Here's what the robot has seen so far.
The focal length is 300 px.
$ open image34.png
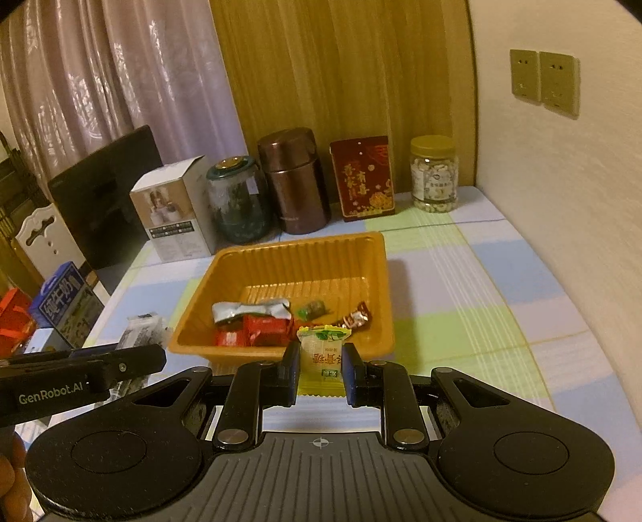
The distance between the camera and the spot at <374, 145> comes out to 49.2 cm.
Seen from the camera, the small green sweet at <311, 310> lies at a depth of 40.9 cm.
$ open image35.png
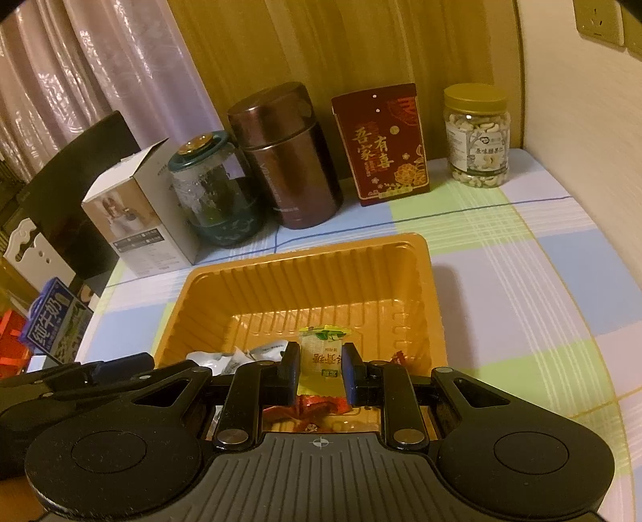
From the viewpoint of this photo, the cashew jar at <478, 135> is 32.9 cm away.
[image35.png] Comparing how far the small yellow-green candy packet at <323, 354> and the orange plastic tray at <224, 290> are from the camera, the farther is the orange plastic tray.
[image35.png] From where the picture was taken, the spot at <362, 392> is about 9.0 cm away.
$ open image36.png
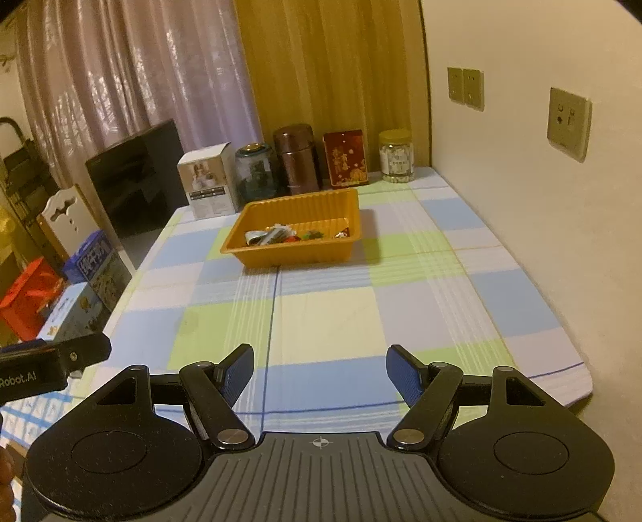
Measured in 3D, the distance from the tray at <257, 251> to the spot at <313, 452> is 53.1 cm.
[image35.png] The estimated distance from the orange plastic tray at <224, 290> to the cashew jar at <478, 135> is 38.1 cm.
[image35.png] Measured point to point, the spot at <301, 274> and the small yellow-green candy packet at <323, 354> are 17.9 cm apart.
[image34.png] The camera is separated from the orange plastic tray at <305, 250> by 45.7 cm.
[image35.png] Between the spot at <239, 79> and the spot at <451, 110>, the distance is 30.5 cm.
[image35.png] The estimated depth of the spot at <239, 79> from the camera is 35.7 cm.
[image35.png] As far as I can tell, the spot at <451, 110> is 33.6 cm from the camera.
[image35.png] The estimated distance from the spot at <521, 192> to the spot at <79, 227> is 98.2 cm.
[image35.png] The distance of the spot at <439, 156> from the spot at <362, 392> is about 48.0 cm.
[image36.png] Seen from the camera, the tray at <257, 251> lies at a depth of 56.2 cm.
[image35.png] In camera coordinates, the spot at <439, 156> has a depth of 45.7 cm.
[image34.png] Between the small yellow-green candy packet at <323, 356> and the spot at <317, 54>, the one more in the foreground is the small yellow-green candy packet at <323, 356>.
